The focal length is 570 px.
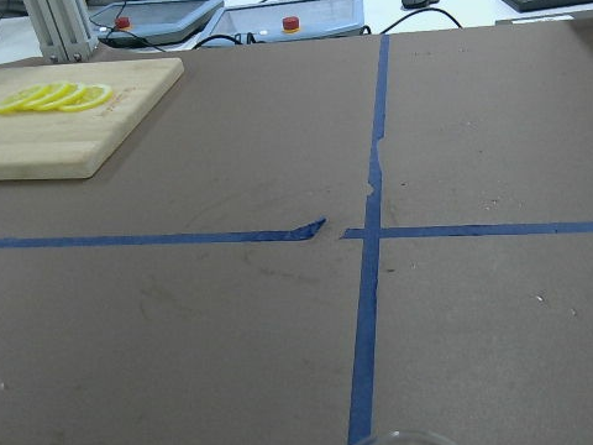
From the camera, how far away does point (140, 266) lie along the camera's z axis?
0.379 m

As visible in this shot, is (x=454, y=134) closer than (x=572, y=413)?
No

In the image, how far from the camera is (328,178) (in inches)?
17.13

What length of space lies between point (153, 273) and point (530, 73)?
401mm

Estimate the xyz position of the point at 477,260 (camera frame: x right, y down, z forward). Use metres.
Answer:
(0.108, 0.023, 0.338)

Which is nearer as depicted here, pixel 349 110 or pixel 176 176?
pixel 176 176

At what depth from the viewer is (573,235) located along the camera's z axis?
34.3 centimetres

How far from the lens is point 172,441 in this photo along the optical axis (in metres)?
0.268

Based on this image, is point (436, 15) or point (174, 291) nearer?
point (174, 291)

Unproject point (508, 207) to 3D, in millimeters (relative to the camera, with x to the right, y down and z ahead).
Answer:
(141, -10, 375)

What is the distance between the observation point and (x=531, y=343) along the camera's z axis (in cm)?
28.3

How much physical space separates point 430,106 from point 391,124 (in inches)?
1.83

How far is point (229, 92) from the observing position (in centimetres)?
60.2

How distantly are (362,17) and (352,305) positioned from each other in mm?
783

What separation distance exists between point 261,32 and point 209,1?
27.9 cm

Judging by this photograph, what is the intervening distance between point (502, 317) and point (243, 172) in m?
0.239

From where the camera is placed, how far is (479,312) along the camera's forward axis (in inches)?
11.96

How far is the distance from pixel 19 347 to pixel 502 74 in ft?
1.539

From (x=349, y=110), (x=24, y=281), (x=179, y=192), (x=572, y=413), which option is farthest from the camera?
(x=349, y=110)

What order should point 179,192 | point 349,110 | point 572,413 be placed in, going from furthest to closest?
point 349,110 → point 179,192 → point 572,413

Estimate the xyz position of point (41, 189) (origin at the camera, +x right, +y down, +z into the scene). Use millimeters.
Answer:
(-211, -27, 481)

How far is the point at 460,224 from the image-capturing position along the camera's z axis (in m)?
0.367

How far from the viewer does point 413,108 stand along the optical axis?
0.514 meters
